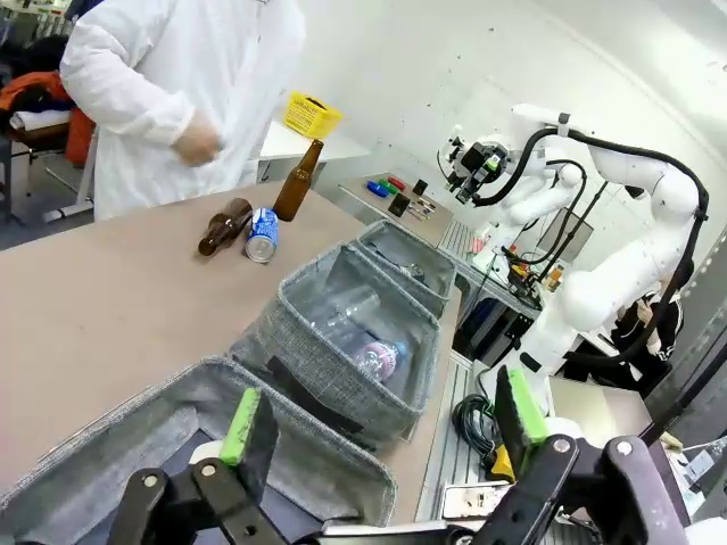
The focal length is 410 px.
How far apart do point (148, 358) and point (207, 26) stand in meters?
0.611

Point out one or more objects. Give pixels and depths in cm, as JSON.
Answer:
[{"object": "blue can", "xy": [263, 234], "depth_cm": 69.3}]

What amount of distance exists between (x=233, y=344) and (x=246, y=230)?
1.083 feet

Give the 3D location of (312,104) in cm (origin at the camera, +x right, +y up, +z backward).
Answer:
(-28.1, 92.5, -212.8)

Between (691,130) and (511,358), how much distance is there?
2.955 meters

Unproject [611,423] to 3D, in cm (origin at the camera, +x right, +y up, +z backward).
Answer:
(67.7, -41.1, -93.0)

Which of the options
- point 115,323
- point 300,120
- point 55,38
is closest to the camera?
point 115,323

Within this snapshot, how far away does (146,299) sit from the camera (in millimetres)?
481

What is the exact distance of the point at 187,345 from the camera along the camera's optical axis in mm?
461

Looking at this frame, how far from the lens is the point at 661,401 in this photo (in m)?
2.520

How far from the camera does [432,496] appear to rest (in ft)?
2.084

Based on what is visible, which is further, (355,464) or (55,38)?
(55,38)

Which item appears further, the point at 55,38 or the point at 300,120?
the point at 300,120

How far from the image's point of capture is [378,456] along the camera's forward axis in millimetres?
472

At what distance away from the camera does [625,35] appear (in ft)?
6.954

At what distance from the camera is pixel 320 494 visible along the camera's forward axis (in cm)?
36.9

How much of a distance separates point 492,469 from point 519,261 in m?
1.772

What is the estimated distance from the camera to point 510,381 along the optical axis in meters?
0.125
